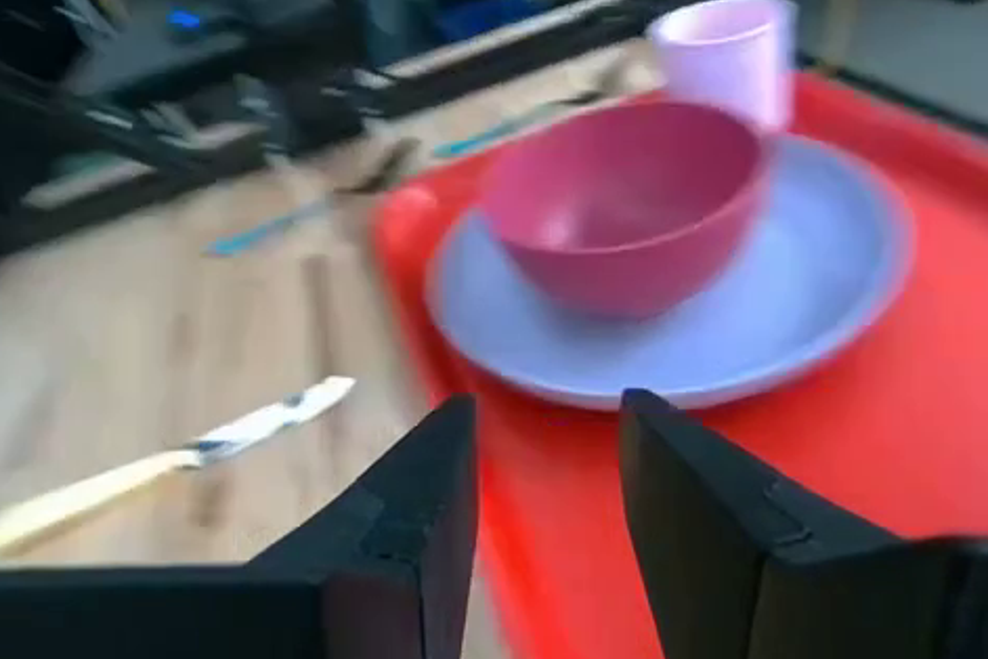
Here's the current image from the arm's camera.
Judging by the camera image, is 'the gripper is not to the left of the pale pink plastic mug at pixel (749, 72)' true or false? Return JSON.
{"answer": "false"}

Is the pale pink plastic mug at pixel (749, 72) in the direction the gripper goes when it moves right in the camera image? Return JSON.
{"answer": "yes"}

